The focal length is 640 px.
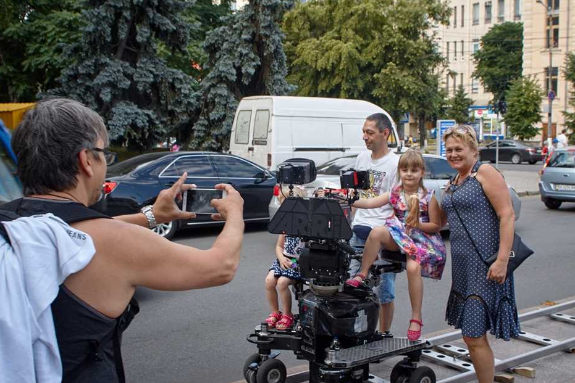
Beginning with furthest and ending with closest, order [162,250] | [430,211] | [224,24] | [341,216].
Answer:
1. [224,24]
2. [430,211]
3. [341,216]
4. [162,250]

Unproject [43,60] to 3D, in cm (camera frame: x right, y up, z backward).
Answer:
(-682, 368, -1772)

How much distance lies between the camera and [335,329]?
159 inches

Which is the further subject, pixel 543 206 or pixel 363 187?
pixel 543 206

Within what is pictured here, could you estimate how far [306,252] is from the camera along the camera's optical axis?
160 inches

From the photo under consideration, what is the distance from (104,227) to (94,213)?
7 centimetres

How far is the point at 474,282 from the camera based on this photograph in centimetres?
403

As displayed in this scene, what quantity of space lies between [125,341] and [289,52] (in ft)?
89.1

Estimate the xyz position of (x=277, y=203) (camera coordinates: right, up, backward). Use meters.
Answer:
(-0.17, -0.20, -10.73)

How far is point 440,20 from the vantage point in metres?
31.6

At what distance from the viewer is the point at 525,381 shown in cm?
468

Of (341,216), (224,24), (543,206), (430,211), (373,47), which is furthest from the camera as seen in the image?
(373,47)

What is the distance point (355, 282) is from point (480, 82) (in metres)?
78.2

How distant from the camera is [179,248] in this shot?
6.34ft

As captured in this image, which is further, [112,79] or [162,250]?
[112,79]

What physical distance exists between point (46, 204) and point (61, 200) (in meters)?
0.04

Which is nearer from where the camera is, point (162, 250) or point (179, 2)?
point (162, 250)

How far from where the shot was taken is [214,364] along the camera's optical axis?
528 cm

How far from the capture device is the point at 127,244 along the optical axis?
181cm

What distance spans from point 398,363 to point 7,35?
17.0 meters

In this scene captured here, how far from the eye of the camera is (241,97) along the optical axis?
71.7 feet

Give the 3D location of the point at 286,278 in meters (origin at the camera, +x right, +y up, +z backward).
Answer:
(-0.01, -0.65, -4.74)

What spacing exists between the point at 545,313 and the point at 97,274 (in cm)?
542
